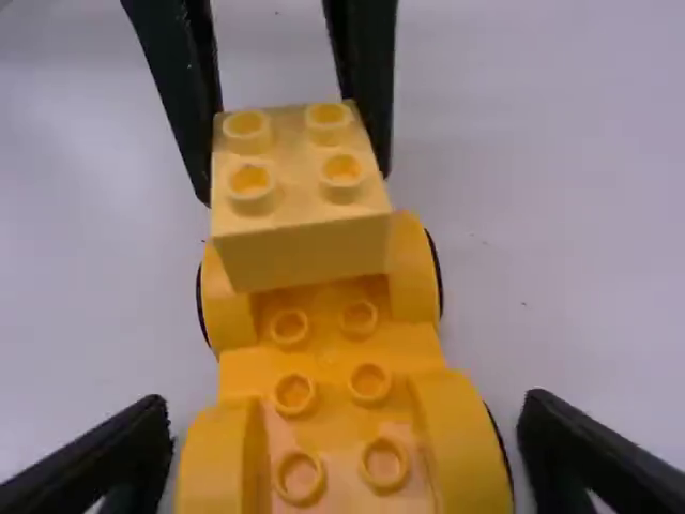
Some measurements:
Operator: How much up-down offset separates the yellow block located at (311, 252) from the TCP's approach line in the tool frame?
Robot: 0.040 m up.
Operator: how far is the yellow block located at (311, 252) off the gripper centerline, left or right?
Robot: 0.007 m to the left.
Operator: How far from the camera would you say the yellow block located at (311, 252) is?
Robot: 0.079 m.
